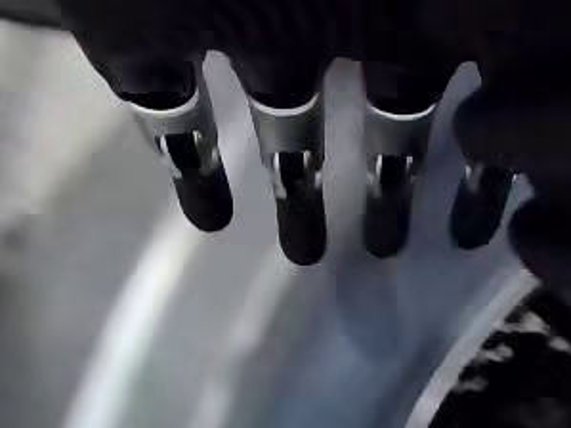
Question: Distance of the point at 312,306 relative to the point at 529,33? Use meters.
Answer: 0.13

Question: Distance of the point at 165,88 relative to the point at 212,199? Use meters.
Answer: 0.04

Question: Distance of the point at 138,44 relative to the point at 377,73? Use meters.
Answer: 0.04

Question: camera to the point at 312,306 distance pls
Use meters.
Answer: 0.18

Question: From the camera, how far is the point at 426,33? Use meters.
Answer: 0.07

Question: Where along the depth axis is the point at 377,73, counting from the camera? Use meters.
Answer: 0.11

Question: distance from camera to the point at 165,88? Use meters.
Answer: 0.12

